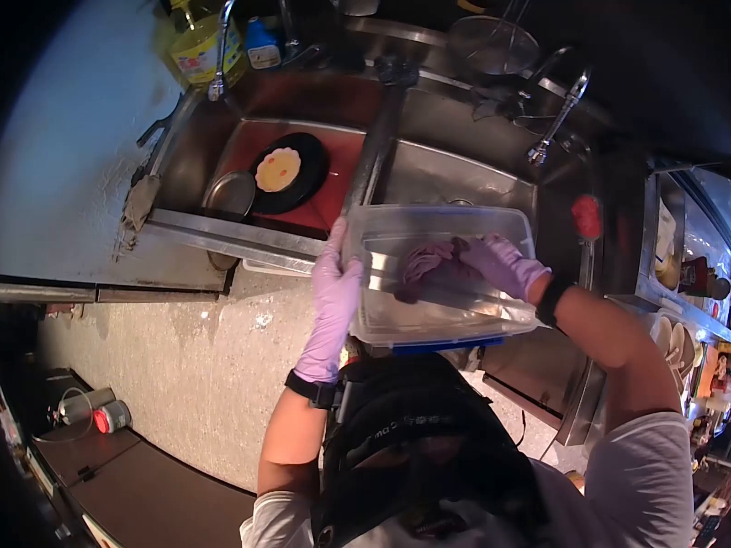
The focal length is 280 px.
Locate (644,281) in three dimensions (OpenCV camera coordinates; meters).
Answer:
(0.594, 0.012, 0.380)

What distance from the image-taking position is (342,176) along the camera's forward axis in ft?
2.480

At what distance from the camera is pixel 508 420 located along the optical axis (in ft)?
3.842

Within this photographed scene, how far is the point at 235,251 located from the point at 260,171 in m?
0.350

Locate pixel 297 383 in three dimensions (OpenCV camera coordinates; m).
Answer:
(-0.090, 0.137, 0.334)

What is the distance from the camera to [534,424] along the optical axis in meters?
1.159

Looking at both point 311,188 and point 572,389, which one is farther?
point 311,188

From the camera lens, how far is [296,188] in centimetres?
72.7

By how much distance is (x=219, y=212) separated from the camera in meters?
0.751

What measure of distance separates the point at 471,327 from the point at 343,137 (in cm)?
75.2

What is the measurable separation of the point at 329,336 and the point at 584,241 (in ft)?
1.975

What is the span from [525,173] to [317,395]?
0.846 metres

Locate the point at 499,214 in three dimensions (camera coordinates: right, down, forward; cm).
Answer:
(22.6, -10.4, 43.3)

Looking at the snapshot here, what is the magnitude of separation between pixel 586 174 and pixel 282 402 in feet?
2.787

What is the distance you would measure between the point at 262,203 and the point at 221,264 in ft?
1.648

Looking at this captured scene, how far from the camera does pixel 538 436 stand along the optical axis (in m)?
1.130

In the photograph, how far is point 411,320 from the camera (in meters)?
1.070

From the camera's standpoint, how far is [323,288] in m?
0.370

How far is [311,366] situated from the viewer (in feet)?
1.105
